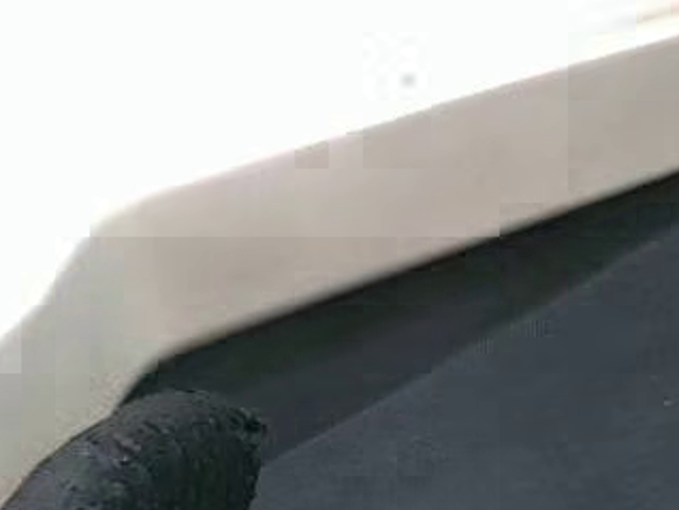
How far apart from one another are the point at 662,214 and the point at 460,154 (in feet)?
0.194

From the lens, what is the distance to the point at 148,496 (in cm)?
7.5

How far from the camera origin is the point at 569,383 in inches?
6.06

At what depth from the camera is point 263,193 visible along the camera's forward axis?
0.135 metres

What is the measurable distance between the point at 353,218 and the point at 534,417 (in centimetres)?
4.7

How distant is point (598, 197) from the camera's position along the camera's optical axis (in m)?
0.182

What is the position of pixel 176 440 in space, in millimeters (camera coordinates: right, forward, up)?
(-15, 83, -18)

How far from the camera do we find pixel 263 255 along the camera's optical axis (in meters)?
0.147

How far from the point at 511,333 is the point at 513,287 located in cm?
1.2

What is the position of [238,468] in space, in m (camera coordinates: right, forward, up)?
(-0.011, 0.098, -0.024)

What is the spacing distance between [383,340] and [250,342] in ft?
0.079

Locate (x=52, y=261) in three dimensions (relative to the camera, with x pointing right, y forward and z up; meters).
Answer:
(-0.038, 0.120, -0.001)

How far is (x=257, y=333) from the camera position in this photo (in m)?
0.159

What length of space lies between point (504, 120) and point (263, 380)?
0.206 ft

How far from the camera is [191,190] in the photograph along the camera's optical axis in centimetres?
12.7

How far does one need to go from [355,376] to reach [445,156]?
0.138 feet

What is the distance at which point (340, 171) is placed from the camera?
0.141 m

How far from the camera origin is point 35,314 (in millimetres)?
116
